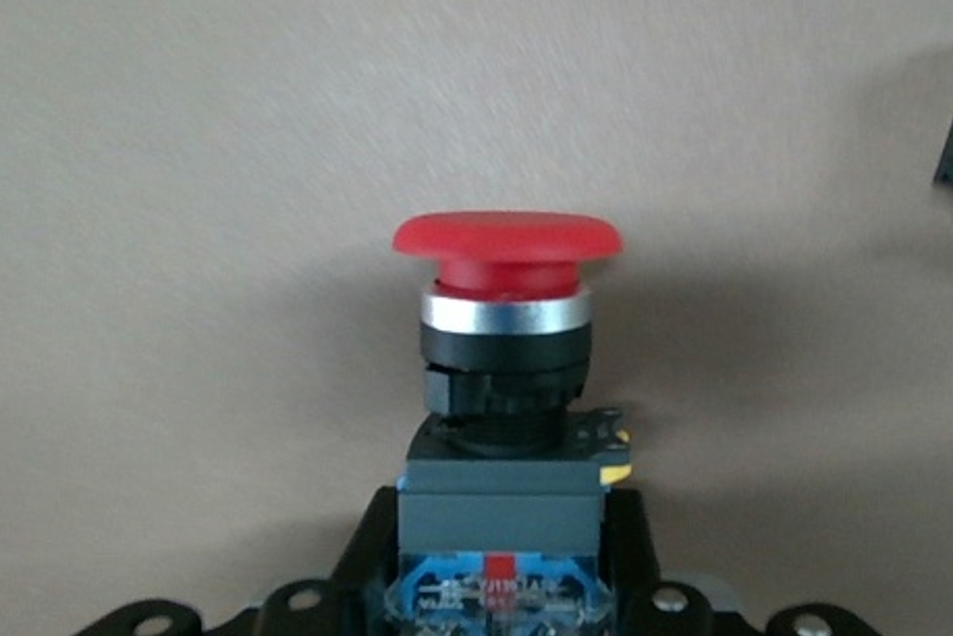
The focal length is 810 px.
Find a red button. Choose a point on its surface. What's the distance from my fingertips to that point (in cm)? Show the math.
Where the fingertips would meet: at (506, 536), depth ≈ 16.4 cm
Red button: at (507, 246), depth ≈ 13.3 cm
Forward = object depth − fingertip depth = 13.3 − 16.4 = -3.1 cm
Right of the fingertips ≈ 0.2 cm
Down from the fingertips ≈ -6.0 cm
Total distance = √(forward² + right² + down²) = √((-3.1)² + 0.2² + (-6.0)²) = 6.8 cm
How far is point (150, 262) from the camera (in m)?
0.16
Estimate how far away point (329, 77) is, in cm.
16.2
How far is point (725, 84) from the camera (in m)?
0.16
